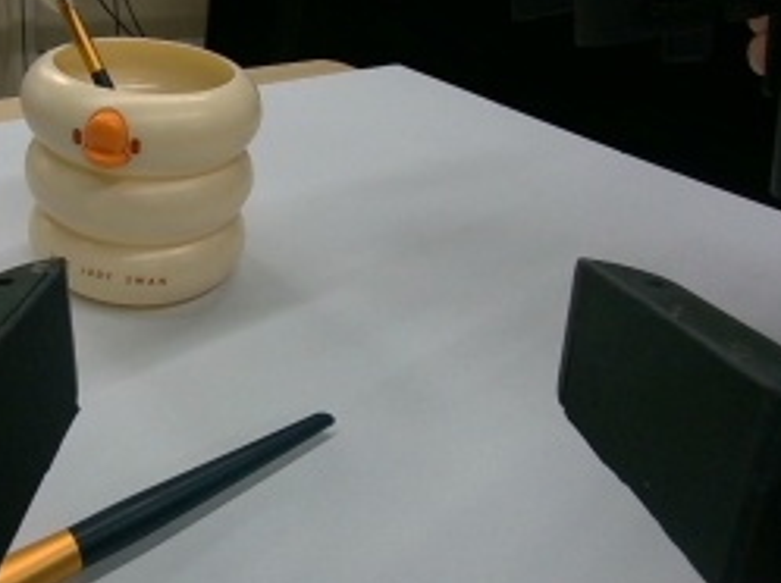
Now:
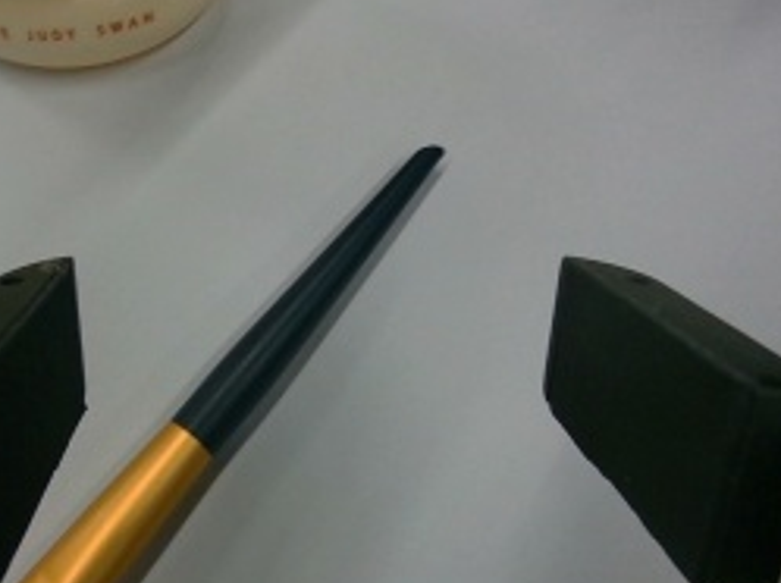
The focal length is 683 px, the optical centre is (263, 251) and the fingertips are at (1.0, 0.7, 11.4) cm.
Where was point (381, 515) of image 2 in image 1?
out of view
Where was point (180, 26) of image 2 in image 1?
[185, 296]
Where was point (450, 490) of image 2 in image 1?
out of view
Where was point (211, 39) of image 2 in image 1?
[205, 310]
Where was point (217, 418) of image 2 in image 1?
[104, 535]
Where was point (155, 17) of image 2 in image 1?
[167, 282]
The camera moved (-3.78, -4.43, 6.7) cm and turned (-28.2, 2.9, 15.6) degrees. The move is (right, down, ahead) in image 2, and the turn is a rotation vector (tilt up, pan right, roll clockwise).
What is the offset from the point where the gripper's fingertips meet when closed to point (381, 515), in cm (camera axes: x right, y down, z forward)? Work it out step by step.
Match in image 1: out of view, so can't triangulate
Depth ≈ 14.5 cm
Right of the camera = (x − centre x) × depth / focal length = (381 − 263) × 14.5 / 683 = 2.5 cm
Down from the camera = (y − centre y) × depth / focal length = (515 − 251) × 14.5 / 683 = 5.6 cm
Offset = (right, down, depth) − fingertips = (2.5, 5.6, 14.5) − (1.0, 0.7, 11.4) = (1.5, 4.9, 3.1) cm
Between the fingers? no
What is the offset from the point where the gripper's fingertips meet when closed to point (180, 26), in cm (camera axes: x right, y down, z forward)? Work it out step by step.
Match in image 1: (185, 296)
Lens distortion: small
Corrected for the turn = (185, 296) rotated by (28.2, -2.9, -15.6) degrees = (108, -28)
Disparity in x = 108 − 180 = -72 px
Pixels from centre = 108 − 263 = -155 px
Depth = (focal length × move right − pixels from centre × move ahead) / disparity = (683 × (-3.78) − (-155) × 6.7) / (-72) = (-2581.74 − (-1038.5)) / (-72) = -1543.24 / (-72) = 21.4 cm
Right of the camera = (x − centre x) × depth / focal length = (180 − 263) × 21.4 / 683 = -2.6 cm
Down from the camera = (y − centre y) × depth / focal length = (26 − 251) × 21.4 / 683 = -7.0 cm
Offset = (right, down, depth) − fingertips = (-2.6, -7.0, 21.4) − (1.0, 0.7, 11.4) = (-3.6, -7.7, 10.0) cm
Between the fingers? no
